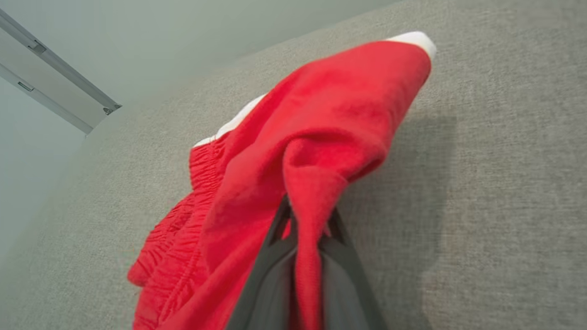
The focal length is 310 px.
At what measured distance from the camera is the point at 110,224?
0.286 meters

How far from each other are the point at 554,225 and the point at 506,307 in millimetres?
38

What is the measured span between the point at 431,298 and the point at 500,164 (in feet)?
0.226

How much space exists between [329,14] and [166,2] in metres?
0.327

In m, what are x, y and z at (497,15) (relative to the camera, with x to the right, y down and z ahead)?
(0.133, -0.098, 0.199)

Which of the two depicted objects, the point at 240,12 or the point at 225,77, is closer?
the point at 225,77

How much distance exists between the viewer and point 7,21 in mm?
725

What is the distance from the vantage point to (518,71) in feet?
0.539

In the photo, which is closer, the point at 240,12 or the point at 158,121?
the point at 158,121

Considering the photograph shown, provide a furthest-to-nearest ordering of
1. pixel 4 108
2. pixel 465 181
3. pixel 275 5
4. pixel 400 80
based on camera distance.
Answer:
pixel 4 108, pixel 275 5, pixel 465 181, pixel 400 80

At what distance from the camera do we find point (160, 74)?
0.788 metres

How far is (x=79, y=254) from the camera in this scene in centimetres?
29.0

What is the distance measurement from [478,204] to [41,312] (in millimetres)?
365

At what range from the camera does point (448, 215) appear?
0.455 feet

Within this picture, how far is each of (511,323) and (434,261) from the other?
34 millimetres

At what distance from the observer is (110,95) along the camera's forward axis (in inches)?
35.32

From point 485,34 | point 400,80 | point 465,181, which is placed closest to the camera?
point 400,80

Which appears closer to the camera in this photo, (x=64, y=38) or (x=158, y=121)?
(x=158, y=121)

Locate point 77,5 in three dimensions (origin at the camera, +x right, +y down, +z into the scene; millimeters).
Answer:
(-467, -346, 661)

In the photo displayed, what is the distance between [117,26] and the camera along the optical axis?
0.686 meters

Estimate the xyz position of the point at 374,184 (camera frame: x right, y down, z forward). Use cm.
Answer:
(4.4, 1.1, 16.7)

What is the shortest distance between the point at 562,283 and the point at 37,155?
99.0 centimetres

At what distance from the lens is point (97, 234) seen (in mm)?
290
